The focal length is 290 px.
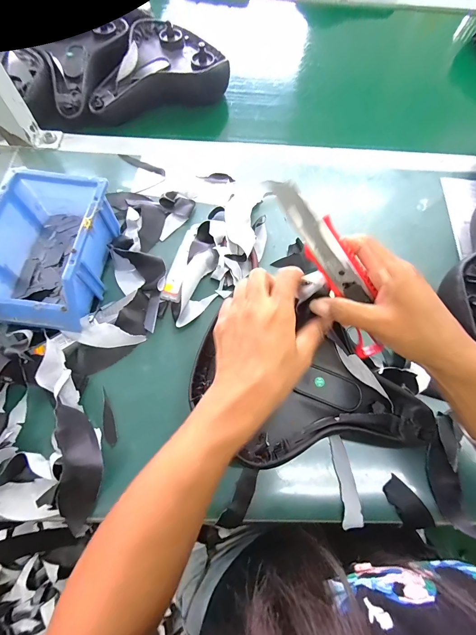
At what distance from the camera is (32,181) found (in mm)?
365

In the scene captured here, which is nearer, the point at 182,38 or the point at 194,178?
the point at 194,178

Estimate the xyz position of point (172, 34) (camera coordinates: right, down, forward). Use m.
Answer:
(-0.119, -0.511, 0.527)

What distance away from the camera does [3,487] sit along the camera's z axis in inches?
11.50

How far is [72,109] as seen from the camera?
18.92 inches

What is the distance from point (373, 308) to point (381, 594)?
175 millimetres

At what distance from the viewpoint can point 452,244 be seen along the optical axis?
17.27 inches

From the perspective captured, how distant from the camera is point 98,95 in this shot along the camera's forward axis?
0.486 metres

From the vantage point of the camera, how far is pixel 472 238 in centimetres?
42.6

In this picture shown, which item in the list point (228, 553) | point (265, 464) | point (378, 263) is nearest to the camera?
point (378, 263)

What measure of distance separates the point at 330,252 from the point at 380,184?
0.326 meters

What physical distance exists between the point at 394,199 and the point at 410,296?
13.28 inches

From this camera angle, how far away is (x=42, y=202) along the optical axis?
1.301ft

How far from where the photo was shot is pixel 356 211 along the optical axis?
0.457 metres

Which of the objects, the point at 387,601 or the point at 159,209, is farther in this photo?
the point at 159,209

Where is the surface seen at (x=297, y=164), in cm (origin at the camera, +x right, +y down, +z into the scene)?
(9.6, -24.6, 46.8)

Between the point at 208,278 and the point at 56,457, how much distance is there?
257 mm

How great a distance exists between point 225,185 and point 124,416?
1.169 feet

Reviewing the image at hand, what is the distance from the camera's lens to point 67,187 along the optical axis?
0.366 m

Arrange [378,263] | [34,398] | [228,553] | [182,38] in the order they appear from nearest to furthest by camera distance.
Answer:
[378,263] < [34,398] < [228,553] < [182,38]

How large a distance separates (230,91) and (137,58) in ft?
0.561

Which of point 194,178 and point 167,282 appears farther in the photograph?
point 194,178

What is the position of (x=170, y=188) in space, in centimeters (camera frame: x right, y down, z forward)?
(-10.3, -19.9, 44.8)
